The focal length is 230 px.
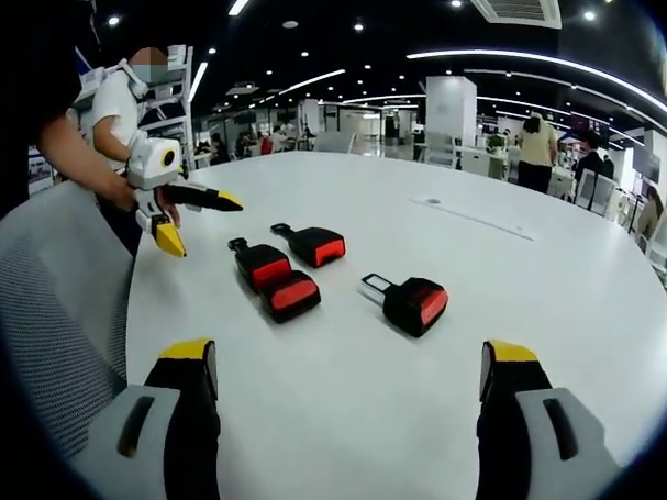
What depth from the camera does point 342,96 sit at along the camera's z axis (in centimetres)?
599.7

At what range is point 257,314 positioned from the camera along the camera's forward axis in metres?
0.229

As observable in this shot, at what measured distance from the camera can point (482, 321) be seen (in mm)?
198

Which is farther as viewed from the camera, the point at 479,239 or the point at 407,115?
the point at 407,115

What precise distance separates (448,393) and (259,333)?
0.175m

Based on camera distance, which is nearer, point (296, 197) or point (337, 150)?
point (296, 197)

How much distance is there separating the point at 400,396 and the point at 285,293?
0.135 metres

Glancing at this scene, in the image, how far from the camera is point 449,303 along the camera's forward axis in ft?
0.749

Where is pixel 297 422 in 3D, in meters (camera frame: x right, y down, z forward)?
(-0.026, 0.120, 0.129)

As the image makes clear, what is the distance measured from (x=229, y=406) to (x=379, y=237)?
0.322m

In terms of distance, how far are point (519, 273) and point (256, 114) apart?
753.7 centimetres

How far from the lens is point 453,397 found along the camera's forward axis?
0.438ft

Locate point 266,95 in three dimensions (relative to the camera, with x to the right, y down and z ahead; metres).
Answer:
(-2.068, -4.677, 5.730)

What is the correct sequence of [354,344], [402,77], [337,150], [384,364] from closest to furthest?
[384,364], [354,344], [337,150], [402,77]

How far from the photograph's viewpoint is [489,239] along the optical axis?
0.364 meters

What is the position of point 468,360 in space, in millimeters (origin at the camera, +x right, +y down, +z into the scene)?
(116, 97, 161)

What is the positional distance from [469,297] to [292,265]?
23.0 cm

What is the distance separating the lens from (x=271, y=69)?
14.048 ft

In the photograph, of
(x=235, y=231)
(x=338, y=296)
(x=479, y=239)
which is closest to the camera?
(x=338, y=296)

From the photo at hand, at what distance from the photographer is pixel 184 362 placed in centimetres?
7.8

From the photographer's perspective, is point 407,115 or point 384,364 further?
point 407,115

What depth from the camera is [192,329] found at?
0.205 meters

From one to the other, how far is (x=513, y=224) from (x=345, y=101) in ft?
23.308
